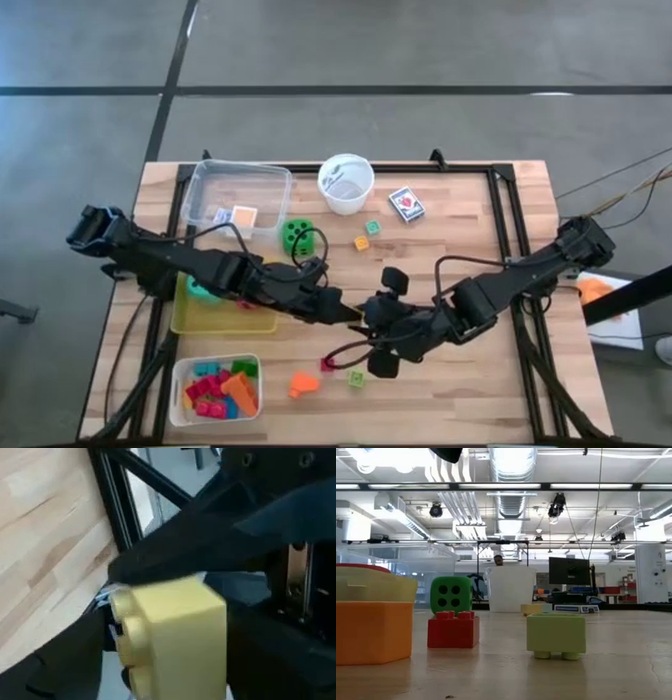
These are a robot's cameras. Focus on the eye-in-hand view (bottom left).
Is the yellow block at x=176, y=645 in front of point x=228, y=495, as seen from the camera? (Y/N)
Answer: Y.
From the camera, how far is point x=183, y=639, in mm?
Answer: Point x=183, y=639 sits about 85 millimetres away.
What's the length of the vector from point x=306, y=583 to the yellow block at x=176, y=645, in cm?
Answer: roughly 8.3 centimetres
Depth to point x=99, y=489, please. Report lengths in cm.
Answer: Maybe 56.2 centimetres.
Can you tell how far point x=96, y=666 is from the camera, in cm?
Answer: Roughly 9.0 centimetres.
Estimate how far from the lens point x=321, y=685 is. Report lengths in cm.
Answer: About 6.5 centimetres from the camera.
